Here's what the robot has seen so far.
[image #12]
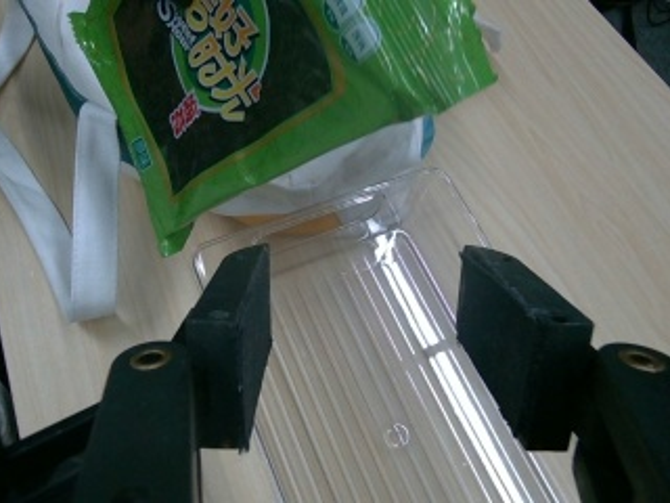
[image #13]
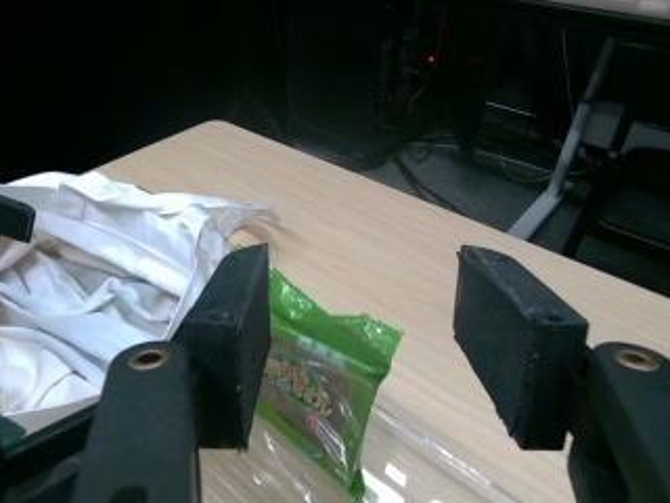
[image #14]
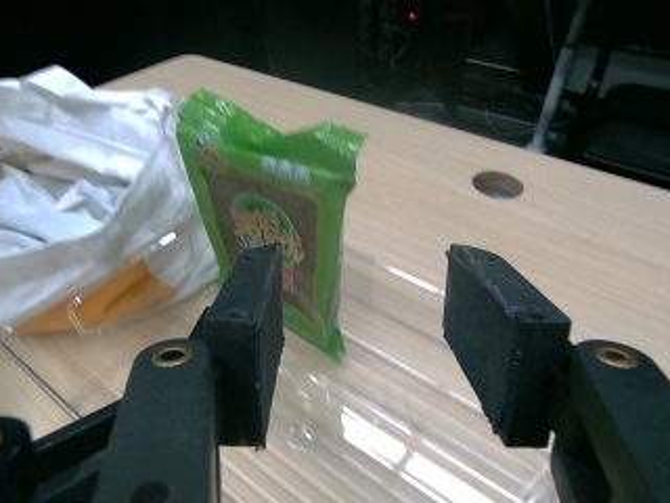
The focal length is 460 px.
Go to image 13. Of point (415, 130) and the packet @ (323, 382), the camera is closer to the packet @ (323, 382).
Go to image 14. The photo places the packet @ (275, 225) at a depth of 25.2 centimeters.
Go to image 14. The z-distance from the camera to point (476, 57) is 202.8 centimeters.
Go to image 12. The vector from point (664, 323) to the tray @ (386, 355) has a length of 21.2 centimeters.
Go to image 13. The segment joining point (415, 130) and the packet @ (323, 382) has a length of 180.1 centimeters.
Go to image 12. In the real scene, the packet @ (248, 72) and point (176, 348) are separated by 10.0 centimeters, point to point.
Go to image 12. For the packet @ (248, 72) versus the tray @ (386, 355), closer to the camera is the packet.
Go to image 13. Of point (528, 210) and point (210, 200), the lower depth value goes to point (210, 200).
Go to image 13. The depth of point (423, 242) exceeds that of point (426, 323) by 9.1 centimeters.
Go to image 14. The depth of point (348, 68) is 163.4 centimeters.
